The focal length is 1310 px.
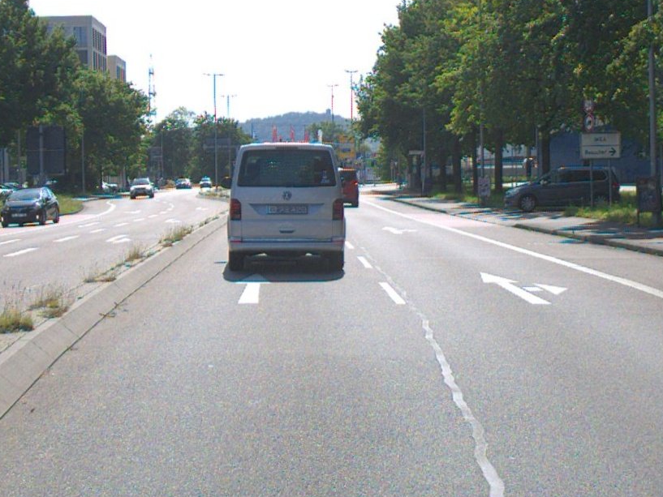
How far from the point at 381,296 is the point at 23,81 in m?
63.4

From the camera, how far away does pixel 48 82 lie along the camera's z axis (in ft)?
251

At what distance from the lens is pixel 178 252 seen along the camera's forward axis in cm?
2446

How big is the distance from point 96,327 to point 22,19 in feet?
222

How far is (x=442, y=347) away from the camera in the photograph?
11.5 m

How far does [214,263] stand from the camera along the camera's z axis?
72.6ft

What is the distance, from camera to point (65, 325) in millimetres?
11653

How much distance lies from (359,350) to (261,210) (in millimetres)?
8583

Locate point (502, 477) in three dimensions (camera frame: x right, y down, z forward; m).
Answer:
(0.86, 1.09, 6.64)

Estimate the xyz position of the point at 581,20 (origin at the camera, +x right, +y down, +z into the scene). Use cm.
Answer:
(761, -661, 3964)

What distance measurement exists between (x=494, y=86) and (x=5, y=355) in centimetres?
5167

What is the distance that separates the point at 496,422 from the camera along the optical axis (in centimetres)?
812

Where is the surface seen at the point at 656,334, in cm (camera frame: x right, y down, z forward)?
(308, 77, 1249)

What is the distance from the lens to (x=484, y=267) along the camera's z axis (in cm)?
2072

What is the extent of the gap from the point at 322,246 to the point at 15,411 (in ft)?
37.9

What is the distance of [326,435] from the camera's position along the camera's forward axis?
7641mm

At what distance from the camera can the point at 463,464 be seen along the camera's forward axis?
6.89m

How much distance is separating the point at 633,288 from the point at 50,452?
11.3 meters
